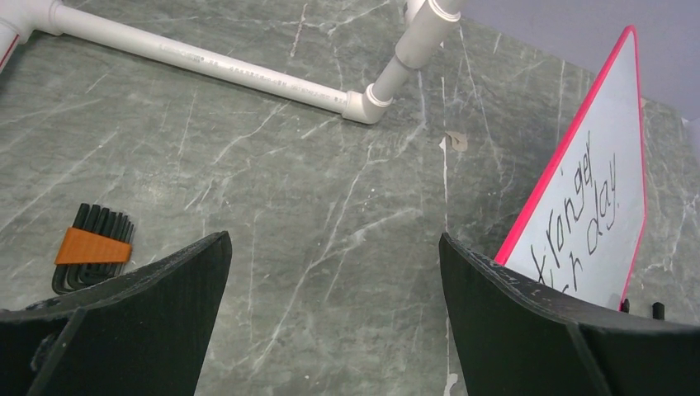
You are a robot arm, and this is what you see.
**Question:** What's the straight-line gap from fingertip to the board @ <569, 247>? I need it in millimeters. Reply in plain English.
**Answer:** Straight-line range from the fingertips to the board @ <569, 247>: 238 millimeters.

